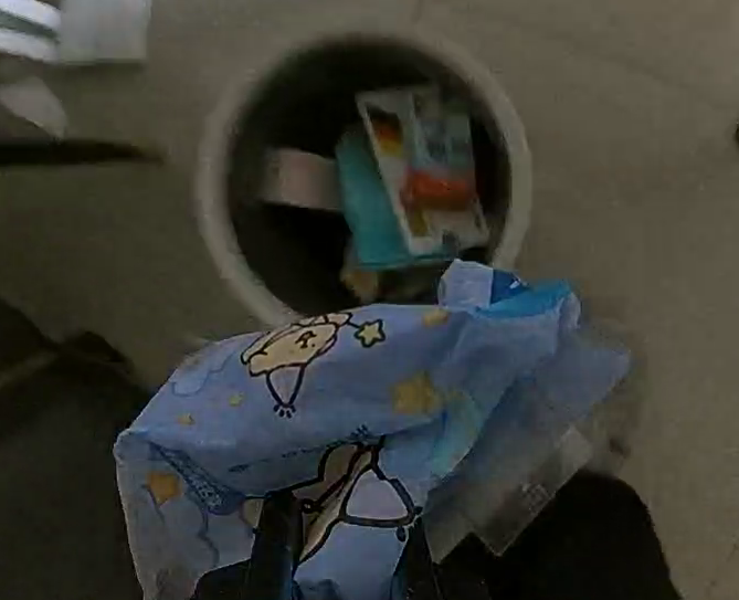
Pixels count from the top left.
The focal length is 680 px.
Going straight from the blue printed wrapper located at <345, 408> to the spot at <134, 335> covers 31.5 inches.
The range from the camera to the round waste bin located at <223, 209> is 20.3 inches.
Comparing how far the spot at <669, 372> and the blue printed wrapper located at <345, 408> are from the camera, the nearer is the blue printed wrapper located at <345, 408>.
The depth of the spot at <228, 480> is 4.7 inches.
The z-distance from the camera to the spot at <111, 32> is 30.8 inches.
